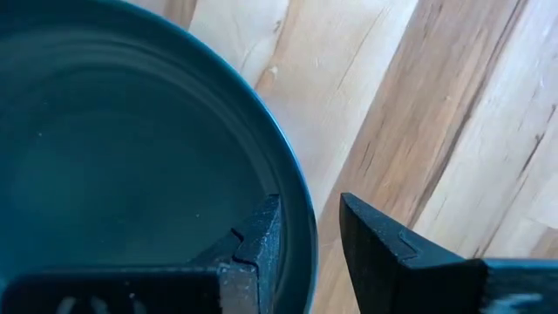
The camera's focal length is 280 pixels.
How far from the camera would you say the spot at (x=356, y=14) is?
121mm
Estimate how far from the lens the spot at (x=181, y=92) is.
129mm
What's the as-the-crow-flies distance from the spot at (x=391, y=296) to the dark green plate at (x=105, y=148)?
145mm
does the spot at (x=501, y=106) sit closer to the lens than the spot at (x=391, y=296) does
no
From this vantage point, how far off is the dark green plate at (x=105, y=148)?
144mm
